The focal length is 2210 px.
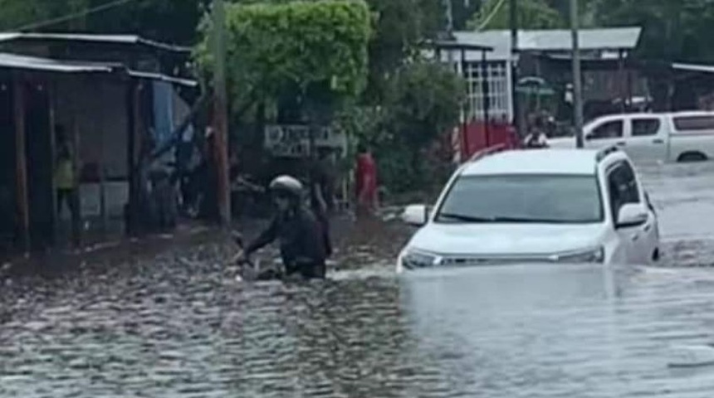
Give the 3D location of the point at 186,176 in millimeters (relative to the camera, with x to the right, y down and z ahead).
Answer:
(-2919, -391, 37812)

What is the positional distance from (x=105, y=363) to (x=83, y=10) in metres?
32.5

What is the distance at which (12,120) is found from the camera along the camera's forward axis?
32.3 m

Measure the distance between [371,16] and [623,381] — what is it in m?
27.4

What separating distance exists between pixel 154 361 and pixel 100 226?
2348cm

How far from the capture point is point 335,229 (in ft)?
108

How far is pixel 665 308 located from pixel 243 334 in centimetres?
271

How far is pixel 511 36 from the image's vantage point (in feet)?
194

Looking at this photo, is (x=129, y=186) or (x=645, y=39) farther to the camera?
(x=645, y=39)

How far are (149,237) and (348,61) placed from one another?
4.84 meters

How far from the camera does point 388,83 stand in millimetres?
40125

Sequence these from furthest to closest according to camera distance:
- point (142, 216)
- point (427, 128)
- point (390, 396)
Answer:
1. point (427, 128)
2. point (142, 216)
3. point (390, 396)

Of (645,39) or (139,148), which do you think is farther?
(645,39)

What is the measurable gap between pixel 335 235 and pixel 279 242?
1212 centimetres

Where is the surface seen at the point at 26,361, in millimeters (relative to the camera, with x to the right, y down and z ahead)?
(-1971, 969, 13203)

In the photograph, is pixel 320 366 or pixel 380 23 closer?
pixel 320 366

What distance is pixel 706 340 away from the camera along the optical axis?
1212cm

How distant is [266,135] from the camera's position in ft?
124

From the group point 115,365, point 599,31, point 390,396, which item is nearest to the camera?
point 390,396

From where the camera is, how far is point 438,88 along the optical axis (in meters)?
42.3

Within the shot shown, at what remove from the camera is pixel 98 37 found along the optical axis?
1356 inches

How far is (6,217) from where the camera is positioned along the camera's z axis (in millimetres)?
32688

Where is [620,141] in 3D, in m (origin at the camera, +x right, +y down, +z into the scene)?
(6.56, -1.43, 54.97)
